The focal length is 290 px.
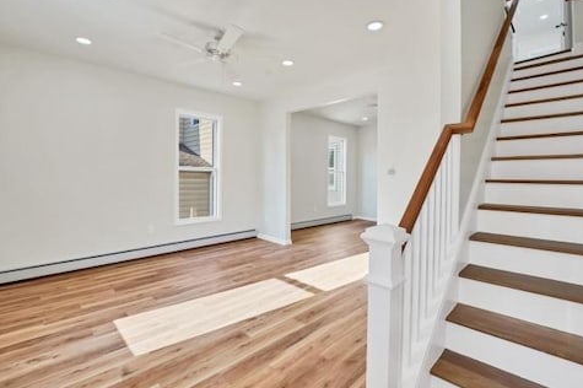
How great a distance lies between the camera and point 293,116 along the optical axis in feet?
21.7

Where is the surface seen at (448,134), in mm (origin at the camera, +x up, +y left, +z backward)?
(350, -907, -1665)

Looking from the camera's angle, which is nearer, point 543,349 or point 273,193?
point 543,349

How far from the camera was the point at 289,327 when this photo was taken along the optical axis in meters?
2.53

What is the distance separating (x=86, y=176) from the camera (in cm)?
391

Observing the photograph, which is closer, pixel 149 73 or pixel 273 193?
pixel 149 73

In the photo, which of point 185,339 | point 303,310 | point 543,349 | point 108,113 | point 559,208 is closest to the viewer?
point 543,349

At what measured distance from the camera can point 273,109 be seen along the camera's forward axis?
17.9 ft

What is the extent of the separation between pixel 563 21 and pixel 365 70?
3352 millimetres

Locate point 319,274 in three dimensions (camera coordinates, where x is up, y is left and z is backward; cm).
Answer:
(-102, -37, -384)

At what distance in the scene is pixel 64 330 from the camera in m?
2.50

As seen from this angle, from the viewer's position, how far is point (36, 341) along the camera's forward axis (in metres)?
2.35

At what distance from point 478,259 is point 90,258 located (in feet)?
14.5

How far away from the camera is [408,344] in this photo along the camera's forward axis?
1409 mm

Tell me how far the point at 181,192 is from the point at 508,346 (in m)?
4.62

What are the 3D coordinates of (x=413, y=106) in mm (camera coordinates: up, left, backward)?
(1012, -1387, -3277)

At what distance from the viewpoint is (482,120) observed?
2.23 m

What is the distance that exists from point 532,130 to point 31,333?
4.47 meters

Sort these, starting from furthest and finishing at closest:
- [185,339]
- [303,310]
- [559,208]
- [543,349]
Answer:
[303,310], [185,339], [559,208], [543,349]

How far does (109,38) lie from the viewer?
124 inches

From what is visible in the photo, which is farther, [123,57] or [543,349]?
[123,57]

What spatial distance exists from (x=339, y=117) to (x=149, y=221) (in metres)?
4.70

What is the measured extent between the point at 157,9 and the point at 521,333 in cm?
346
